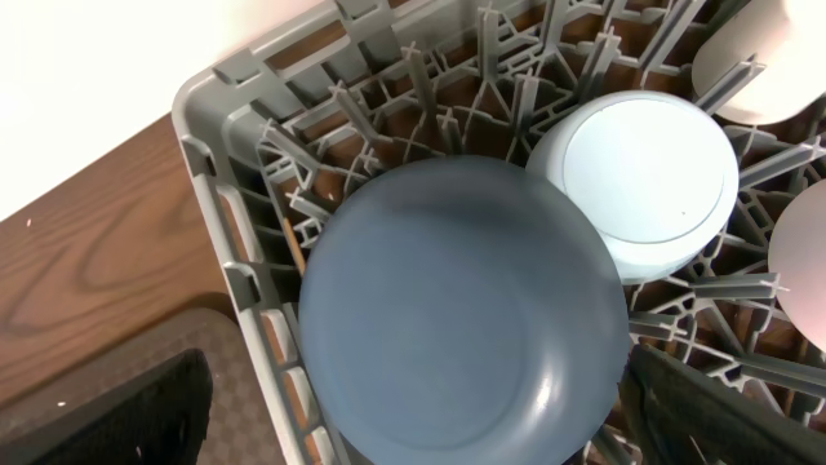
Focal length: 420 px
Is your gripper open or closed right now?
Open
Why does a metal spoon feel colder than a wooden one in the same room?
Metal conducts heat away from your hand faster than wood does.
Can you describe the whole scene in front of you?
A grey dish rack with upright prongs stands on a brown wooden surface, holding an upturned blue-grey bowl and several pale, rounded items. A dark textured mat lies at the lower left, and a plain white area fills the upper left. Two dark gripper fingers reach in from the lower left and lower right.
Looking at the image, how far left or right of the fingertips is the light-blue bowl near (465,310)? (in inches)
right 1.1 inches
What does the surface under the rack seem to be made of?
Brown wood
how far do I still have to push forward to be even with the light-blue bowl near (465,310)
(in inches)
4.0 inches
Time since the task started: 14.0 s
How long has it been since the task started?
It has been 14.0 seconds since the task started.
